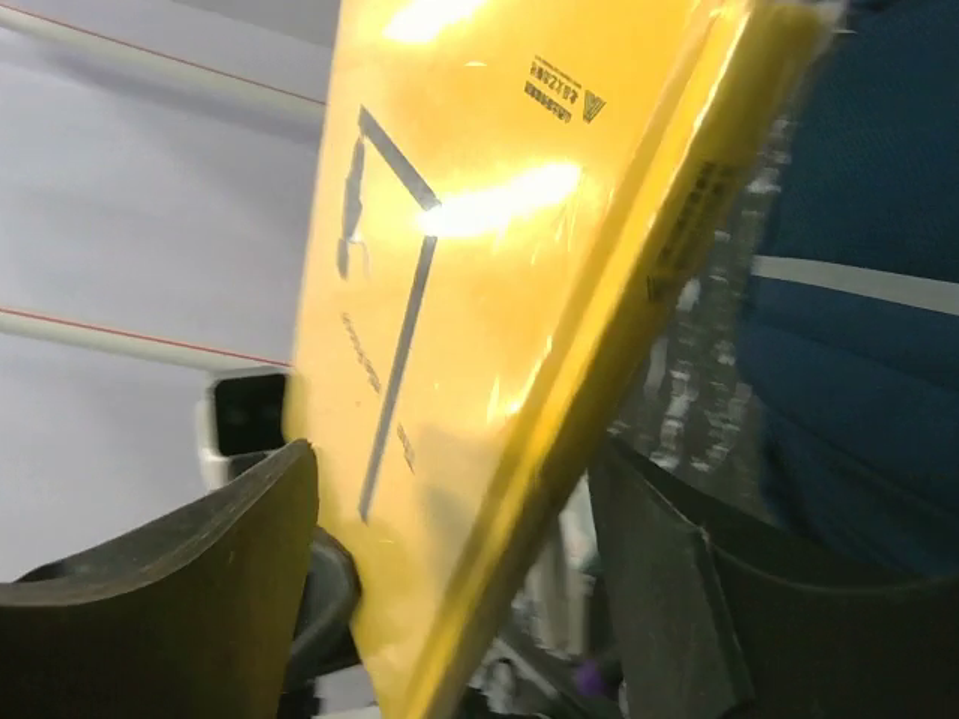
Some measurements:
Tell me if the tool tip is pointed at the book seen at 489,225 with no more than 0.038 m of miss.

No.

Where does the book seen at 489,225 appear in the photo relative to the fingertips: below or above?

Above.

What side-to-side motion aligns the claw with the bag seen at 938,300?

Right: 0.144 m.

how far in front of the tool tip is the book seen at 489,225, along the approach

0.019 m.

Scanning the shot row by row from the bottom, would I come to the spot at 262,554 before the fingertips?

Yes.

